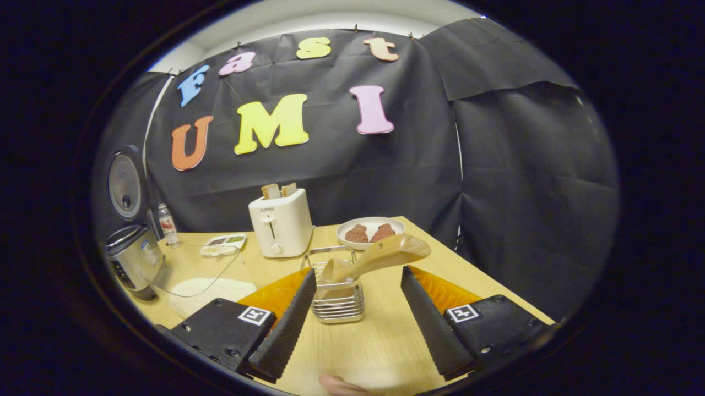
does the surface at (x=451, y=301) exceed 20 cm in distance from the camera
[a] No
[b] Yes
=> [a]
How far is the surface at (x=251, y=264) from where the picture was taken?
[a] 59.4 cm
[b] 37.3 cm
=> [b]
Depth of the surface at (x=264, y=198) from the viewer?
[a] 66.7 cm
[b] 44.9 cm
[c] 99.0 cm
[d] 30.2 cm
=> [b]
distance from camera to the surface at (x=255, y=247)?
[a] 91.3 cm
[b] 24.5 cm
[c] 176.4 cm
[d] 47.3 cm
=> [d]
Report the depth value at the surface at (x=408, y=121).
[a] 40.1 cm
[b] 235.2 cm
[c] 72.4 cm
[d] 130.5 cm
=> [c]
